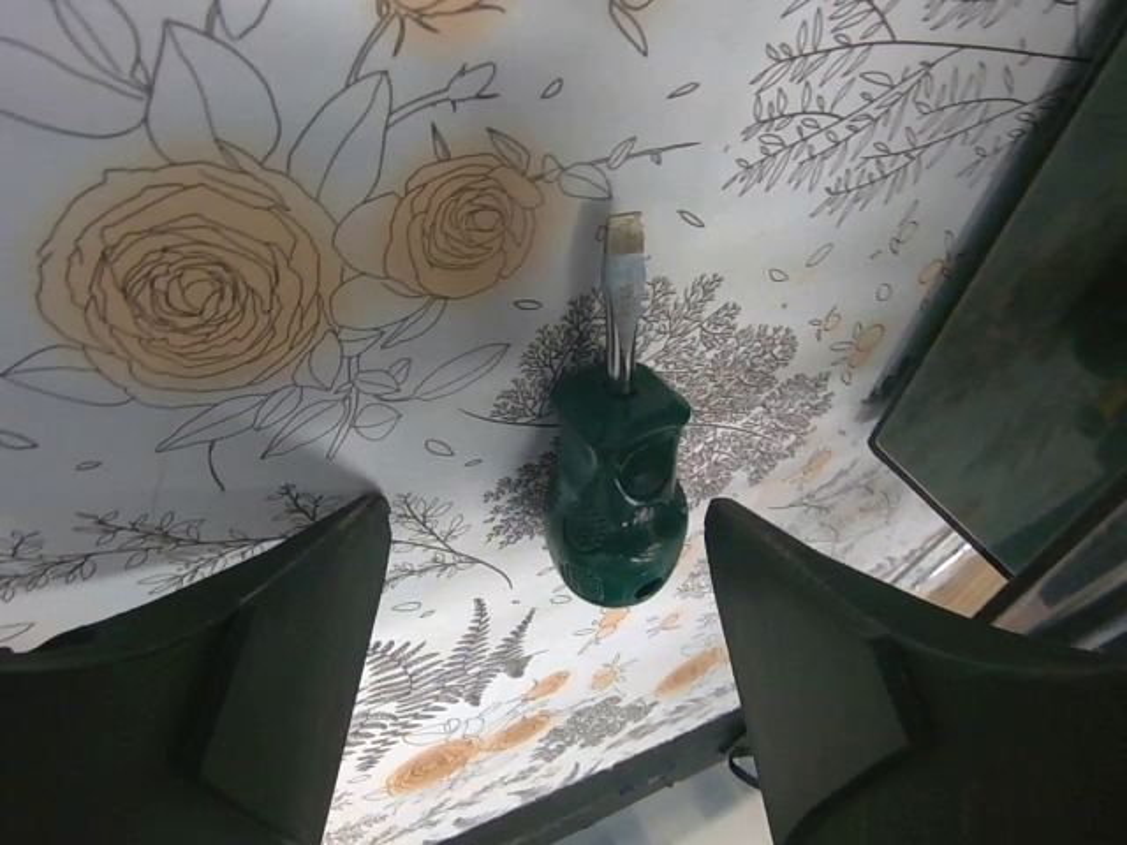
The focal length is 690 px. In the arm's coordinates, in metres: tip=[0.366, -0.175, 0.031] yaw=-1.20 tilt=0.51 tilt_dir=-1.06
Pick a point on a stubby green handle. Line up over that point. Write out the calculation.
Stubby green handle: pixel (617, 509)
Spot straight below the gripper: (506, 457)
Gap right in the picture ≈ 0.013 m
Gap up in the picture ≈ 0.003 m
Picture right, in the arm's axes = (cos(yaw), sin(yaw)) = (cos(-1.20), sin(-1.20)) = (0.362, -0.932)
Picture up, in the arm's axes = (-sin(yaw), cos(yaw)) = (0.932, 0.362)
Move = gap right × picture right + gap up × picture up = 0.013 × (0.362, -0.932) + 0.003 × (0.932, 0.362) = (0.008, -0.011) m
Target = tip + move = (0.366, -0.175) + (0.008, -0.011) = (0.374, -0.186) m
Distance to move = √(0.008² + (-0.011)²) = 0.014 m
Already lined up (within 0.02 m)? 0.014 < 0.02, so yes
